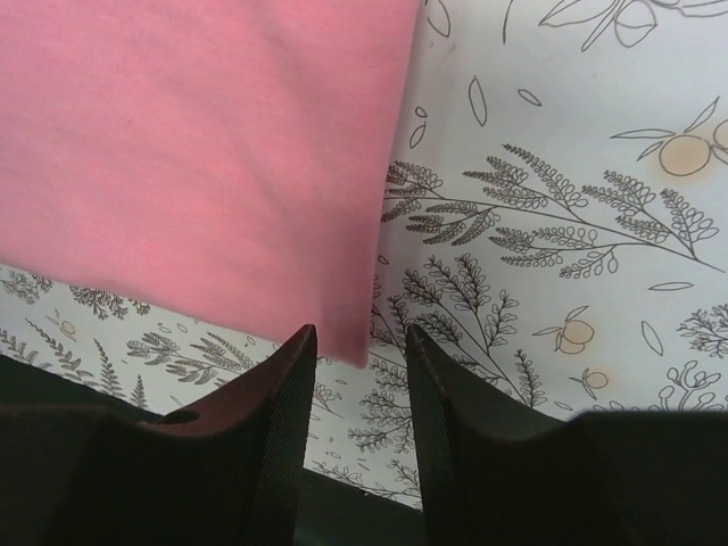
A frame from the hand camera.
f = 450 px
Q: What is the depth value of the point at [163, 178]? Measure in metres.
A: About 0.161 m from the camera.
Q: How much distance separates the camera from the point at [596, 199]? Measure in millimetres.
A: About 127 mm from the camera.
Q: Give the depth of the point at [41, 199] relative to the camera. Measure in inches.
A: 7.0 in or so.
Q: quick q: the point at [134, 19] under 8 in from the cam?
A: yep
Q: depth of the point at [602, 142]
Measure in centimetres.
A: It's 12.0 cm away.
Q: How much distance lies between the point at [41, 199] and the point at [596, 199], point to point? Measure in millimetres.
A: Around 203 mm.
